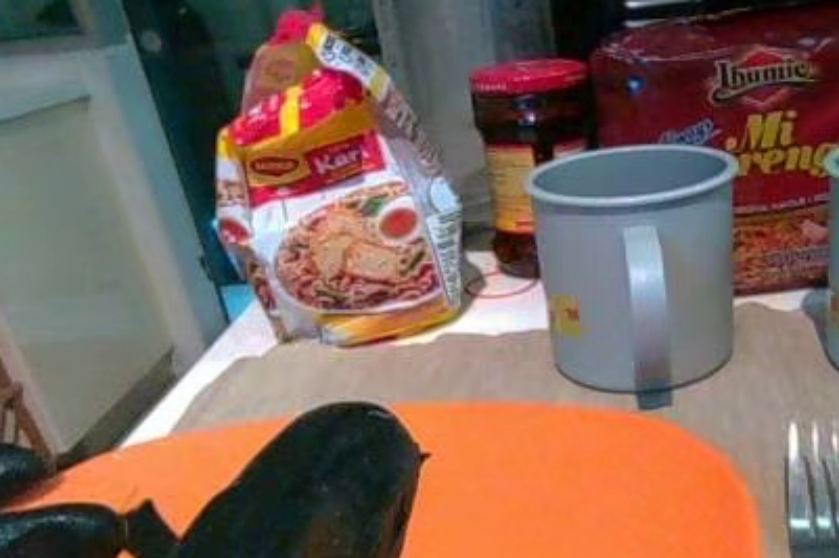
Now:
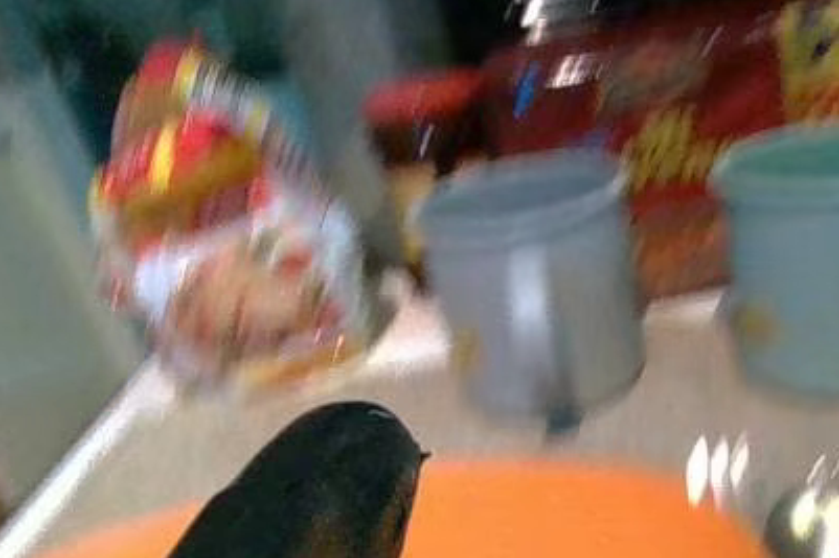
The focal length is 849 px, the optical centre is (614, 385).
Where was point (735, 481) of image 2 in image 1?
[828, 462]
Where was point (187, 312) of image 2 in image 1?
[295, 262]
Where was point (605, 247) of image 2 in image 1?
[713, 231]
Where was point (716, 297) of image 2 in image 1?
[800, 298]
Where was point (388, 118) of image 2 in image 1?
[492, 98]
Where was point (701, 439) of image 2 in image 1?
[793, 423]
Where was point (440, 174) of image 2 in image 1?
[537, 160]
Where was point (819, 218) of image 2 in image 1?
out of view
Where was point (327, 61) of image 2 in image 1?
[438, 38]
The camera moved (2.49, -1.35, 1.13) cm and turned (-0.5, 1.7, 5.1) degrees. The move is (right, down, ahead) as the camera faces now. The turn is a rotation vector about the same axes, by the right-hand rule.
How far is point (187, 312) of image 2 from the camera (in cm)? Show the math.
Same point in image 1: (295, 262)
Lens distortion: small
Corrected for the turn = (295, 262) rotated by (0.5, -1.7, -5.1) degrees = (255, 283)
Disparity in x = 255 - 187 = 68 px
Pixels from centre = 255 - 614 = -359 px
Depth = (focal length · move right - pixels from centre · move ahead) / disparity = (849 · 2.49 - (-359) · 1.13) / 68 = (2114.01 - (-405.67)) / 68 = 2519.68 / 68 = 37.1 cm
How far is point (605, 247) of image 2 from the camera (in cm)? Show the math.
Same point in image 1: (713, 231)
Lens distortion: small
Corrected for the turn = (713, 231) rotated by (0.5, -1.7, -5.1) degrees = (673, 217)
Disparity in x = 673 - 605 = 68 px
Pixels from centre = 673 - 614 = 59 px
Depth = (focal length · move right - pixels from centre · move ahead) / disparity = (849 · 2.49 - 59 · 1.13) / 68 = (2114.01 - 66.67) / 68 = 2047.34 / 68 = 30.1 cm
